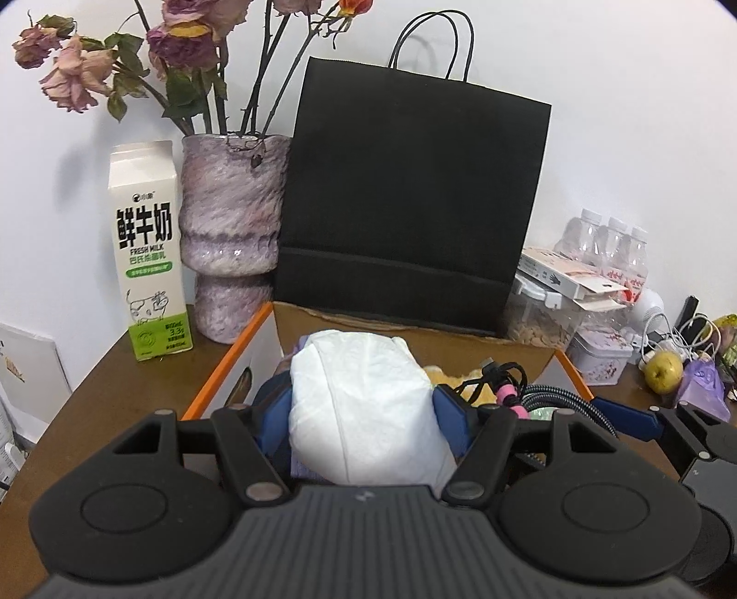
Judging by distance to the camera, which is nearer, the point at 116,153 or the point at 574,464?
the point at 574,464

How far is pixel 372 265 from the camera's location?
354 millimetres

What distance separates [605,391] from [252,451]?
499 millimetres

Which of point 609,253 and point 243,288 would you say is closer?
point 243,288

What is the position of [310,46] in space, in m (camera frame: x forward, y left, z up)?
(0.337, 0.070, 0.329)

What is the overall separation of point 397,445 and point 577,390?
0.260 m

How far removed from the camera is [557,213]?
0.441m

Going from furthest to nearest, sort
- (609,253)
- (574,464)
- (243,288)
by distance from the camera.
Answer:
1. (609,253)
2. (243,288)
3. (574,464)

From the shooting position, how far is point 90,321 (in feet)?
1.637

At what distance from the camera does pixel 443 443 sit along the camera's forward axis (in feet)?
0.423

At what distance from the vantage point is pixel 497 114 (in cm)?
28.0

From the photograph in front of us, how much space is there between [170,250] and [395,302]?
0.805 feet

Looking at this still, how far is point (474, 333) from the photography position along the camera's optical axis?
0.376 m

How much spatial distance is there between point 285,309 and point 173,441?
28.2 centimetres

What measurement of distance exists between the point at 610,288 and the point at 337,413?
0.355 m

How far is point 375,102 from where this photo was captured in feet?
0.945

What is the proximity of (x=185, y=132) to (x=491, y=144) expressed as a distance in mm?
309

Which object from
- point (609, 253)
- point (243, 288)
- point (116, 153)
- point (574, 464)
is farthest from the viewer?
point (609, 253)

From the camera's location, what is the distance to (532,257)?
1.263 ft

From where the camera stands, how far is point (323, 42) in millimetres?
336

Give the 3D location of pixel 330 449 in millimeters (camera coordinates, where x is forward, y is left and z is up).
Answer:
(121, 13, -54)

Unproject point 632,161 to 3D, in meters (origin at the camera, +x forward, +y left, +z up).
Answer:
(0.393, -0.431, 0.236)

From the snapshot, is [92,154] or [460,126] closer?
[460,126]
